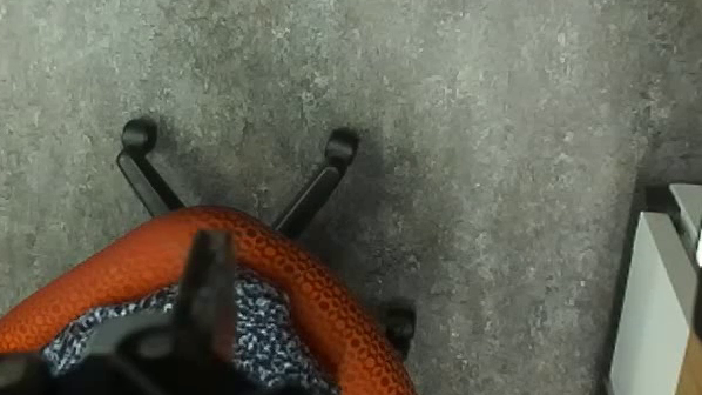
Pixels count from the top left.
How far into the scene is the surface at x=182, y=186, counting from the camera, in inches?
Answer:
roughly 60.9 inches
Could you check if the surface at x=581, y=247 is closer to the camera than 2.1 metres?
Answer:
yes
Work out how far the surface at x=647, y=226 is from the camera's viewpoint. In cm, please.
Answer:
roughly 130.7 centimetres
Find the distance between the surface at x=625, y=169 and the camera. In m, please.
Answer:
roughly 1.397 metres
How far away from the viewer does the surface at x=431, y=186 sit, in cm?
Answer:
roughly 147.0 centimetres
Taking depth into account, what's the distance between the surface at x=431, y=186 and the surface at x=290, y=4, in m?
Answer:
roughly 0.387 metres
